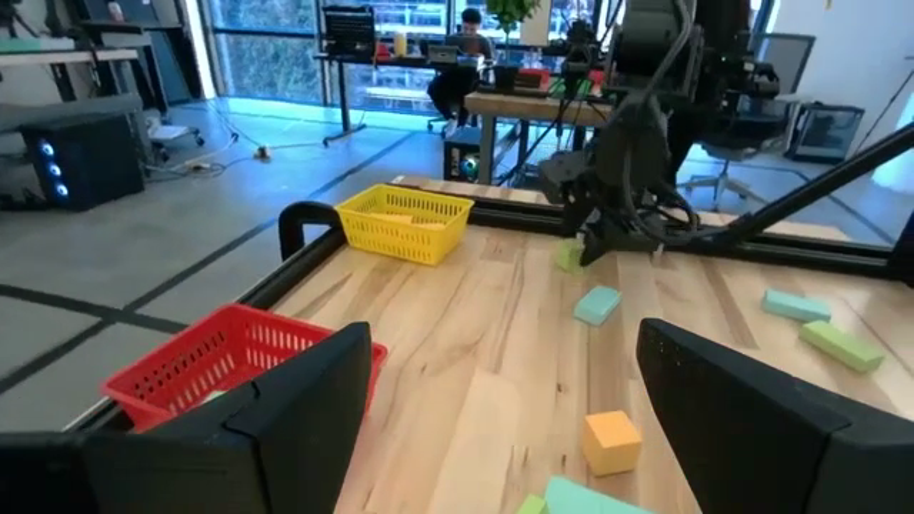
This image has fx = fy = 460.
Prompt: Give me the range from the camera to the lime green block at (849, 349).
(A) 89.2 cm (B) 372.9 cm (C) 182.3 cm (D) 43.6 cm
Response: D

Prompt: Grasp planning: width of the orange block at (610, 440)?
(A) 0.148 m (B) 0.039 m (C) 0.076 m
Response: B

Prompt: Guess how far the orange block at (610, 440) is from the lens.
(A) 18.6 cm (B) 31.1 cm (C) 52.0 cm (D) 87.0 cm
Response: B

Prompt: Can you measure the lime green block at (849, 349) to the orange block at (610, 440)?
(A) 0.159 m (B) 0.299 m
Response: B

